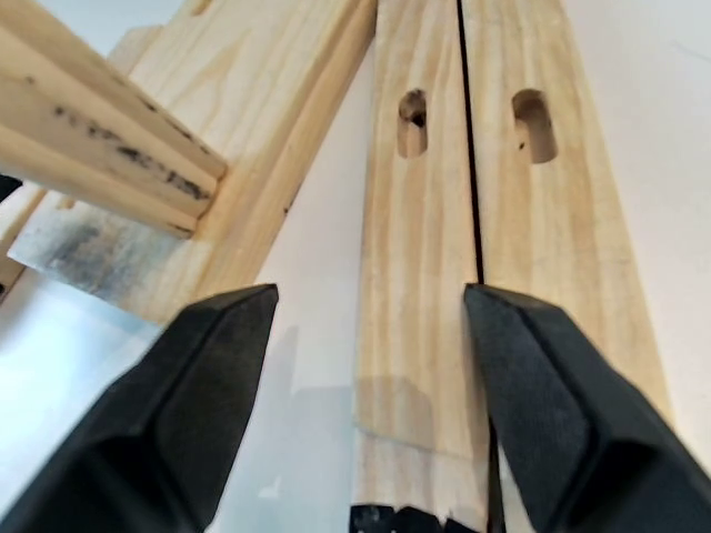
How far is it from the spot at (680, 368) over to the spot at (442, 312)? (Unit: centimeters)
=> About 6 cm.
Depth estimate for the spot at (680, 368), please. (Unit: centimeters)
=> 9 cm from the camera.
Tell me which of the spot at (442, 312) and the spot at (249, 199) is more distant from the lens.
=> That's the spot at (249, 199).
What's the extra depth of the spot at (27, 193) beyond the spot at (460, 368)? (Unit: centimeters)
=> The gap is 11 cm.
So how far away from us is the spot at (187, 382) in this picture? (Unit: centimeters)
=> It's about 6 cm away.
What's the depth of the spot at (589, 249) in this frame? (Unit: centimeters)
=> Depth: 9 cm.
